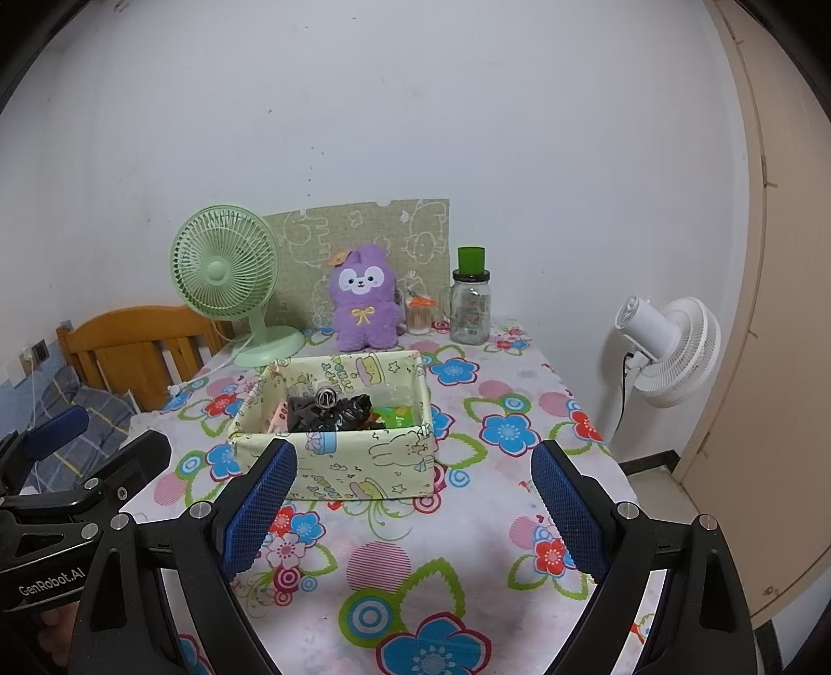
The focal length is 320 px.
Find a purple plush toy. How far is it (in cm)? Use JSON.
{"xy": [362, 284], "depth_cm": 61.3}
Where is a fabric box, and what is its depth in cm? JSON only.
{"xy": [388, 462], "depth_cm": 27.5}
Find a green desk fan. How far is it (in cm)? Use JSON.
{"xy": [223, 254], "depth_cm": 44.9}
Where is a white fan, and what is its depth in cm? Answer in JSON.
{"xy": [676, 340], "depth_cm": 55.1}
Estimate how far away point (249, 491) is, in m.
0.08
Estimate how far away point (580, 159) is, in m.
0.57
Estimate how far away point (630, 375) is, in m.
0.65
